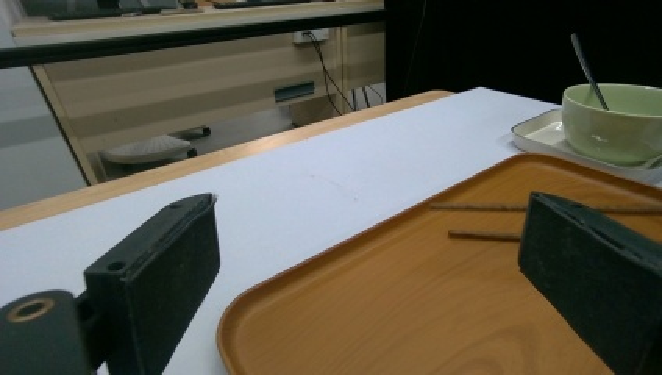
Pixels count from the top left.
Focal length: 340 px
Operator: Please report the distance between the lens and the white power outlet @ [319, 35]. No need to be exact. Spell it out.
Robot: one hundred forty-six centimetres
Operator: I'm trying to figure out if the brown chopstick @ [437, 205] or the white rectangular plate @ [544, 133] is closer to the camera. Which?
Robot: the brown chopstick
